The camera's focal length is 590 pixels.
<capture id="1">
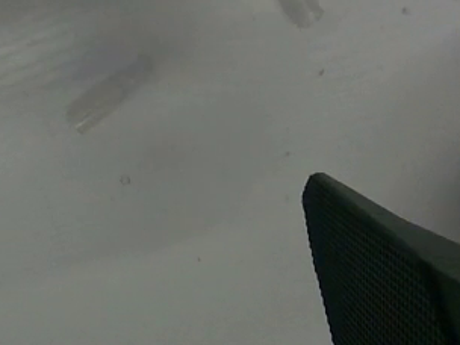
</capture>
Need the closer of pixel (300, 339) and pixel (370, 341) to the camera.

pixel (370, 341)

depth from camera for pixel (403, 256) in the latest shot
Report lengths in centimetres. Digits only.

10.0

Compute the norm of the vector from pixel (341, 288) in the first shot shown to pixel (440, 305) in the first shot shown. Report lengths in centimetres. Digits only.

3.9

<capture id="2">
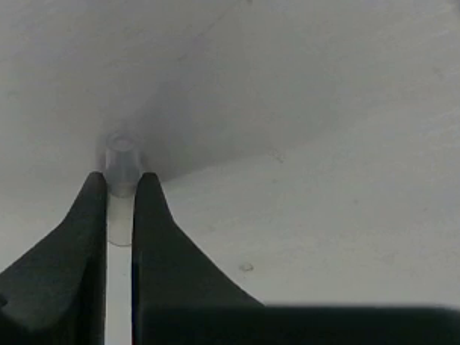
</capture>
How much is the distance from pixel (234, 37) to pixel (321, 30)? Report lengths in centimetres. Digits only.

1.8

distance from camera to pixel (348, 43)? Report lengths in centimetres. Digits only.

12.2

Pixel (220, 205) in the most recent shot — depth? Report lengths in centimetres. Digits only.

16.1

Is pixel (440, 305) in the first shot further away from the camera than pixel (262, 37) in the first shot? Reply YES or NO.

NO.

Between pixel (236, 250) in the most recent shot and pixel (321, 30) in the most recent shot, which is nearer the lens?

pixel (321, 30) in the most recent shot

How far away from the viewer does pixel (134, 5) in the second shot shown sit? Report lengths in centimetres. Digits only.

11.5

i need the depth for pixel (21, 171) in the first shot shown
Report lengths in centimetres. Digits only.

22.6

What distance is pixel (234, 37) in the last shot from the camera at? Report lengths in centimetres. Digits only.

12.1

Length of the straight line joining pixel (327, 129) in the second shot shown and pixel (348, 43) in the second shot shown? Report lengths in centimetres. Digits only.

2.4

